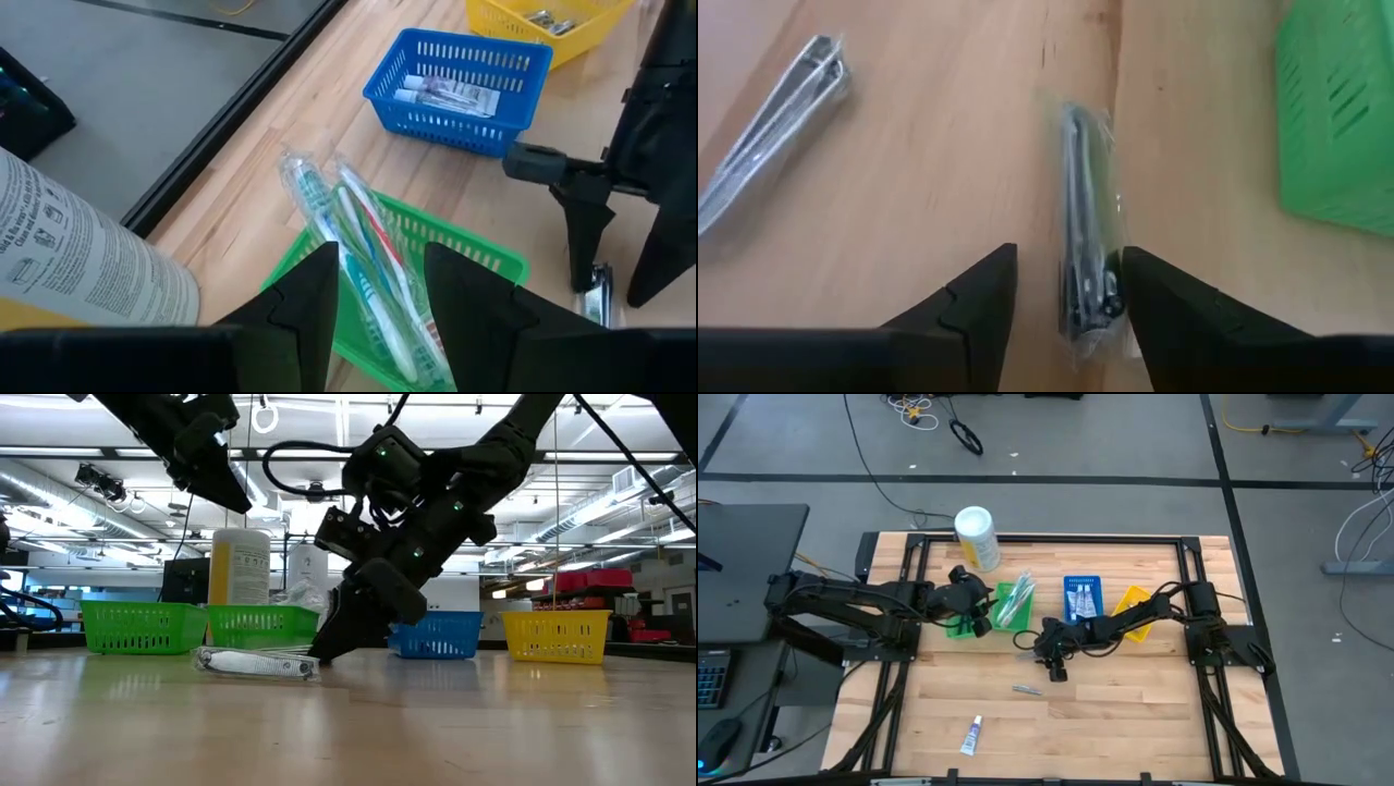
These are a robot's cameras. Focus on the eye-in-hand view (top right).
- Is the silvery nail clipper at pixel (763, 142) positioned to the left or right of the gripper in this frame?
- Left
